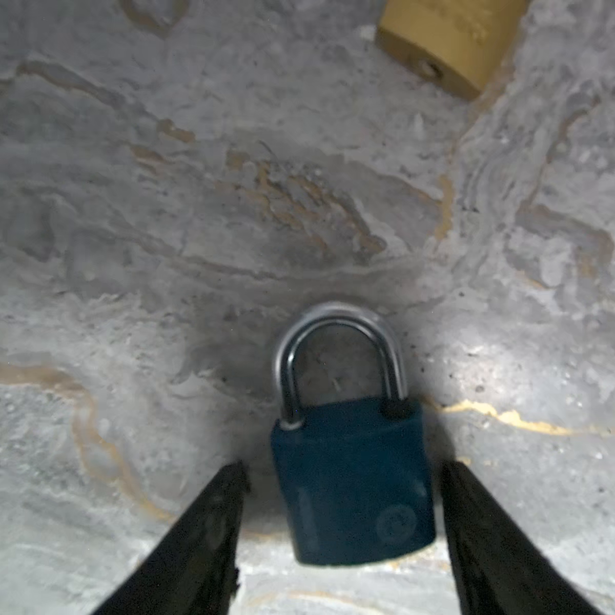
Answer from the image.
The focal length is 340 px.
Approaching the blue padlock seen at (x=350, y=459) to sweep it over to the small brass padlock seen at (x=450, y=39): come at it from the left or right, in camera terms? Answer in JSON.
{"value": "left"}
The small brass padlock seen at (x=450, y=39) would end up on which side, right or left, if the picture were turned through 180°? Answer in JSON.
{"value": "left"}
